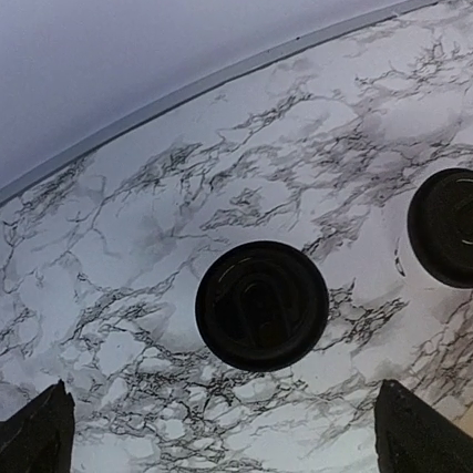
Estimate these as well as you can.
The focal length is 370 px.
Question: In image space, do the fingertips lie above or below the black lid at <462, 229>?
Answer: Below.

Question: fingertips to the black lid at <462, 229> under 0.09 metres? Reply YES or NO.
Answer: NO.

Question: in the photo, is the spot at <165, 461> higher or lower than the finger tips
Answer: Lower.

